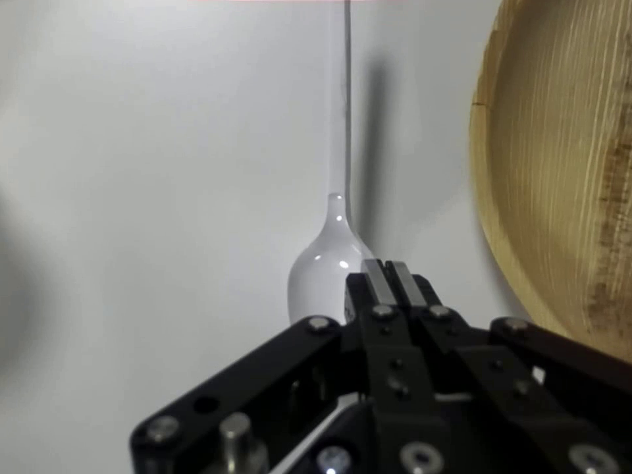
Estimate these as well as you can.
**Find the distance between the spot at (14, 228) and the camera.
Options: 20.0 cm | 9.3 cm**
20.0 cm

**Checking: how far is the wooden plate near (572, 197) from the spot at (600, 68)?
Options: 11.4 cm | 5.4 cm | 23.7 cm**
5.4 cm

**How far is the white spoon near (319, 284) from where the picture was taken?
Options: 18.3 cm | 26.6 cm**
18.3 cm

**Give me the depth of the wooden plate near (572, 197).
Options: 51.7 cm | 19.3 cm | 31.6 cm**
19.3 cm

